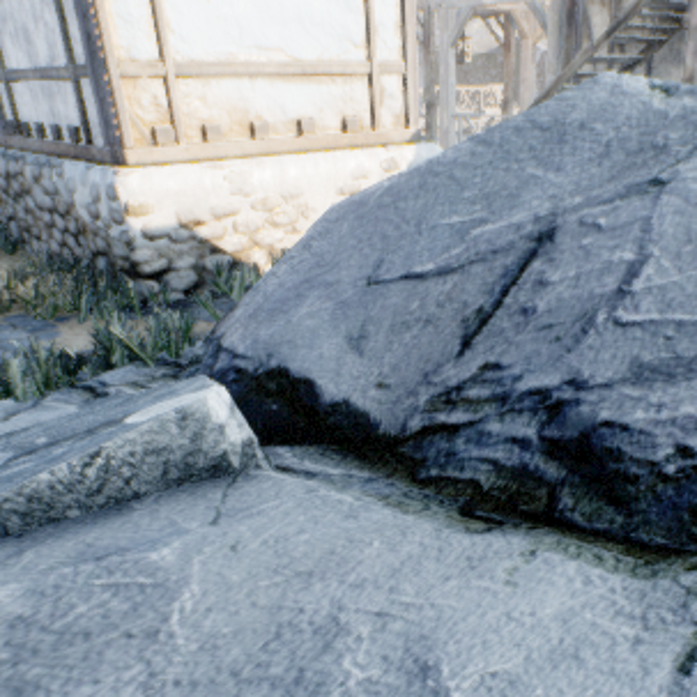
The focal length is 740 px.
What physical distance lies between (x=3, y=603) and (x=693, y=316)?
2.44 meters

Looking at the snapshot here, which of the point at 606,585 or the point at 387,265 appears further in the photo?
the point at 387,265

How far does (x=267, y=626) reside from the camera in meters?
2.02

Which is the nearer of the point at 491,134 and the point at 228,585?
the point at 228,585

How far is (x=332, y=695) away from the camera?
1.79m

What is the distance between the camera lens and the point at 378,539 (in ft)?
7.63

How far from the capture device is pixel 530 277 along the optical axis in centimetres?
315

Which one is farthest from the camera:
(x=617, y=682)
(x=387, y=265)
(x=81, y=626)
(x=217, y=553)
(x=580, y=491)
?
(x=387, y=265)

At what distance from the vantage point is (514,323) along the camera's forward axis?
304cm

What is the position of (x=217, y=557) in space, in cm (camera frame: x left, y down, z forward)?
(40, 65, 225)

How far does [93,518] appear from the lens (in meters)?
2.49

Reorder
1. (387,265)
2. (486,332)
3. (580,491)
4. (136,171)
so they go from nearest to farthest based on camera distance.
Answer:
(580,491) < (486,332) < (387,265) < (136,171)

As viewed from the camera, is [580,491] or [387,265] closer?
[580,491]

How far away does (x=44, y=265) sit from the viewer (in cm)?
691

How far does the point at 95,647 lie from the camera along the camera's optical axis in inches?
77.4

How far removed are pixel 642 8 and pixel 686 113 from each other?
8991 mm

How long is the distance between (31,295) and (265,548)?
443 cm

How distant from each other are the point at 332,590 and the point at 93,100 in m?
5.46

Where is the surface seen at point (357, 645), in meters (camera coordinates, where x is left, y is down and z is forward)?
(-0.02, 0.83, 1.94)

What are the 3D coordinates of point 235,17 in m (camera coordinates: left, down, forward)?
(0.84, -2.55, 6.69)

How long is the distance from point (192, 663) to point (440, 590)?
736 millimetres

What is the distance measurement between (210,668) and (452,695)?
2.15 feet

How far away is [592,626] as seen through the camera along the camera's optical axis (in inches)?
76.0
